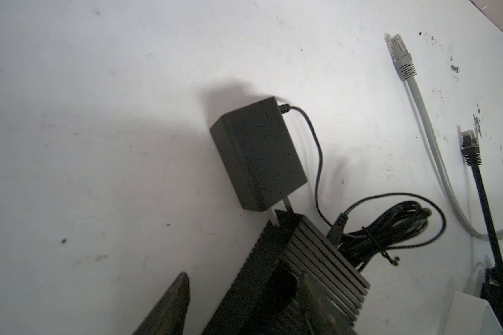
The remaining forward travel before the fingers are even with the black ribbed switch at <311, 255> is 8 millimetres.
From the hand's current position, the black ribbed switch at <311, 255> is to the right.
